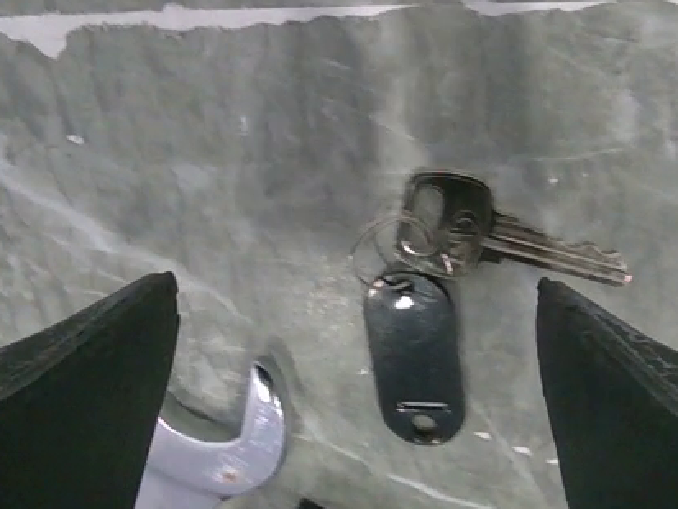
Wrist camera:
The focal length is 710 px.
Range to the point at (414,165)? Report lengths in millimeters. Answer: 158 millimeters.
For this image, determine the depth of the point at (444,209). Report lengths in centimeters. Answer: 16.0 centimeters.
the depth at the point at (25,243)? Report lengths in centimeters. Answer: 19.4 centimeters.
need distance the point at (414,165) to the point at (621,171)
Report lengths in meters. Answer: 0.045 meters.
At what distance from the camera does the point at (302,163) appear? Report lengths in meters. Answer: 0.165 meters.
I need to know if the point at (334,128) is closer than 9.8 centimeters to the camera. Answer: No.
